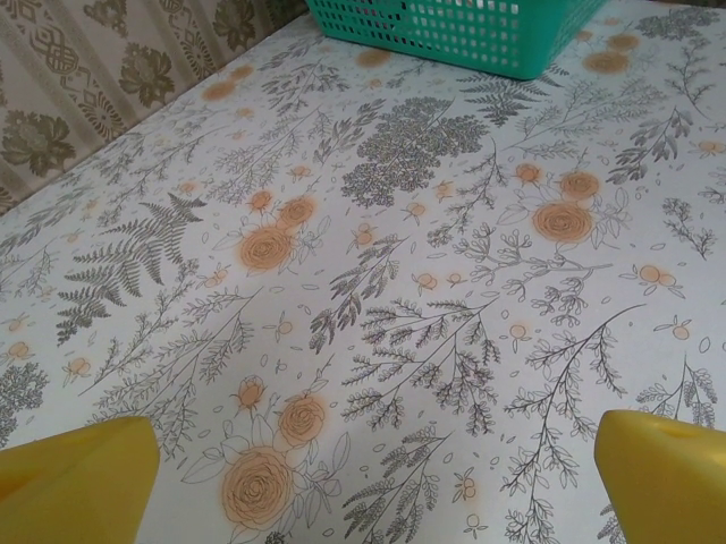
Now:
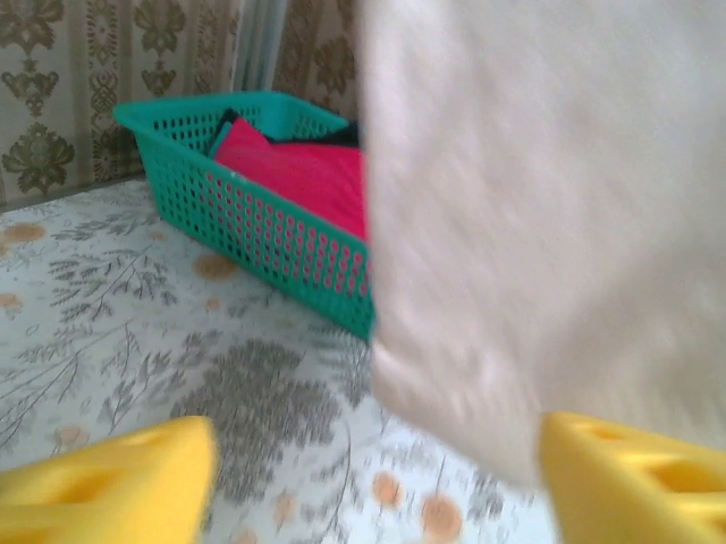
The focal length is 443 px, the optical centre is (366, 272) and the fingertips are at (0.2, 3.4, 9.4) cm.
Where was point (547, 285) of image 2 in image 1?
out of view
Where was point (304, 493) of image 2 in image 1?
[458, 181]
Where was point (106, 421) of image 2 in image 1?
[317, 161]
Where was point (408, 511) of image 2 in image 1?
[548, 184]
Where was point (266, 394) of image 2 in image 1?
[424, 130]
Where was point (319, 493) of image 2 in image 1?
[470, 180]
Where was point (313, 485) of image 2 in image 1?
[465, 176]
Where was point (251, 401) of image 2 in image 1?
[413, 136]
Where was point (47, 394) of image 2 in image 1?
[281, 154]
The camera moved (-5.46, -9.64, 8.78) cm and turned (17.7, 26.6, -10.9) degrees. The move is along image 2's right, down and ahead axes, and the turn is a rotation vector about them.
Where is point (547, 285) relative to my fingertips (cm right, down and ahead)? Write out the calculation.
Match in image 1: out of view, so can't triangulate
Depth ≈ 13.6 cm
Right of the camera = (x - centre x) × depth / focal length = (547 - 366) × 13.6 / 443 = 5.6 cm
Down from the camera = (y - centre y) × depth / focal length = (285 - 272) × 13.6 / 443 = 0.4 cm
From the fingertips = (right, down, depth) - fingertips = (5.6, 0.4, 13.6) - (0.2, 3.4, 9.4) = (5.4, -3.0, 4.2) cm
Would closing now pinch that exact spot? no
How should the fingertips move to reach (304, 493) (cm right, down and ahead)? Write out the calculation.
Match in image 1: (458, 181)
Lens distortion: small
Corrected for the turn = (458, 181) rotated by (-17.7, -26.6, 10.9) degrees = (250, 320)
Disparity in y = 320 - 493 = -173 px
Pixels from centre = 320 - 272 = 48 px
Depth = (focal length × move down - pixels from centre × move ahead) / disparity = (443 × (-9.64) - 48 × 8.78) / (-173) = (-4270.52 - 421.44) / (-173) = -4691.96 / (-173) = 27.1 cm
Right of the camera = (x - centre x) × depth / focal length = (304 - 366) × 27.1 / 443 = -3.8 cm
Down from the camera = (y - centre y) × depth / focal length = (493 - 272) × 27.1 / 443 = 13.5 cm
From the fingertips = (right, down, depth) - fingertips = (-3.8, 13.5, 27.1) - (0.2, 3.4, 9.4) = (-4.0, 10.1, 17.7) cm
Would closing now pinch that exact spot? no
